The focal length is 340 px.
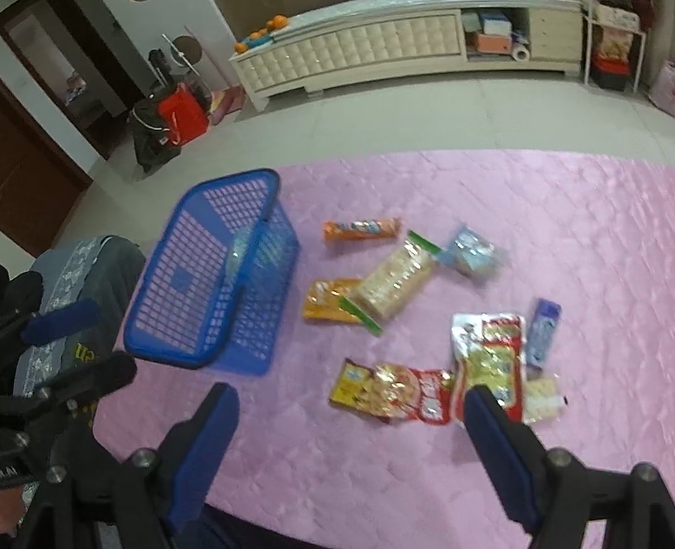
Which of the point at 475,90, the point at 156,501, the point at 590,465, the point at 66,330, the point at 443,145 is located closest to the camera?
the point at 156,501

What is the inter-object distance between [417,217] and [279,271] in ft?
0.680

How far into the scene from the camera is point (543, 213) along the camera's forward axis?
0.411m

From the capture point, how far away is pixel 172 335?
0.440 metres

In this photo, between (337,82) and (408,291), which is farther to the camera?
(337,82)

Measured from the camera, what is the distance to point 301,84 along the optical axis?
62.01 inches

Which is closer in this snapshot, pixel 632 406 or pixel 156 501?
pixel 156 501

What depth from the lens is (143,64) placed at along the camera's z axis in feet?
8.284

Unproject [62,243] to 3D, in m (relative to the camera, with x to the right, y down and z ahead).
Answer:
(-2.189, -0.291, 2.056)

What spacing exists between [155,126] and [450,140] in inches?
64.28

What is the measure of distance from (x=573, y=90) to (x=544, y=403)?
158.1cm

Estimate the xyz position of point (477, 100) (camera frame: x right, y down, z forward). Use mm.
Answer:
(595, -767, 1252)

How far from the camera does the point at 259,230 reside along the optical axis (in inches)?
14.83

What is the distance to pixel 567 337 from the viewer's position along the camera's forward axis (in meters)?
0.321

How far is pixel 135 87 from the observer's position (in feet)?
8.990

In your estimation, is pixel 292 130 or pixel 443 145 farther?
pixel 292 130

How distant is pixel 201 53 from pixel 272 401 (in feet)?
7.176

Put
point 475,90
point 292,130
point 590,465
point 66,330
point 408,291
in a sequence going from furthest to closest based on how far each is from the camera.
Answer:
point 292,130, point 475,90, point 408,291, point 590,465, point 66,330

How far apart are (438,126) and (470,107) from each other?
19.2 centimetres

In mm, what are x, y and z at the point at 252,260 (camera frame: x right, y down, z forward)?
(-93, -16, 363)

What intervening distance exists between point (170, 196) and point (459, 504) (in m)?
1.818

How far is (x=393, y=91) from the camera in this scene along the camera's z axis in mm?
1451

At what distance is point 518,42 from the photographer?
1142 mm
